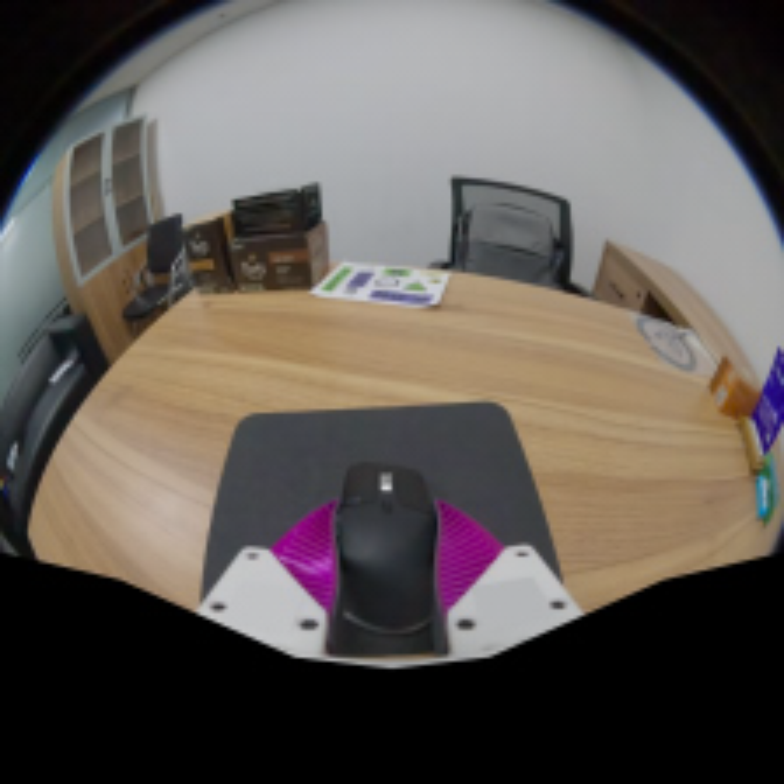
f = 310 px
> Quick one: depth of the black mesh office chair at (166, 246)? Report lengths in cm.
147.5
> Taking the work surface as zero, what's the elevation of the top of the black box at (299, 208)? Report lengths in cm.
15.6
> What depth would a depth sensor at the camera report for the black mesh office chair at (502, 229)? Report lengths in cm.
76.0
